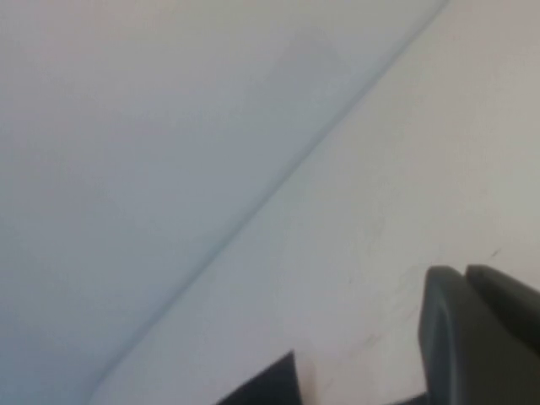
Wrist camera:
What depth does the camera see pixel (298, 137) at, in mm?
862 mm
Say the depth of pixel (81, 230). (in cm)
90.6 cm
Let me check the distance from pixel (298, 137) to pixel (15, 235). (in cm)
51.3 cm
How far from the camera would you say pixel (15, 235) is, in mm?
887 mm
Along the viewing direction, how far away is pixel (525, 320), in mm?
92 mm
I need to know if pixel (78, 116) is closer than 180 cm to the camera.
Yep
